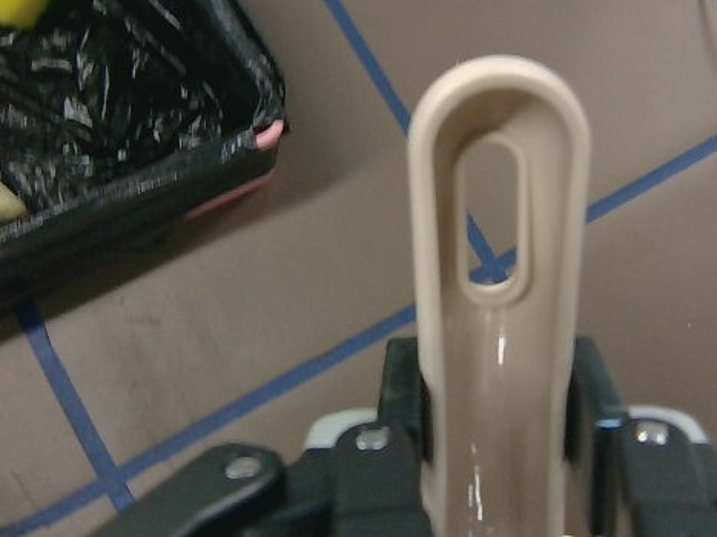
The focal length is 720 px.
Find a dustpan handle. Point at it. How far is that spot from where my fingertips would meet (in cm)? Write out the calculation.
Where the fingertips would meet: pixel (493, 373), depth ≈ 15.9 cm
Dustpan handle: pixel (496, 342), depth ≈ 14.6 cm
Forward = object depth - fingertip depth = 14.6 - 15.9 = -1.3 cm
Right of the fingertips ≈ 0.0 cm
Down from the fingertips ≈ -0.9 cm
Total distance = sqrt(forward^2 + right^2 + down^2) = sqrt((-1.3)^2 + 0.0^2 + (-0.9)^2) = 1.6 cm
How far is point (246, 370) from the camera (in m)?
0.399
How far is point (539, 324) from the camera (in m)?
0.141
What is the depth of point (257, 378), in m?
0.399
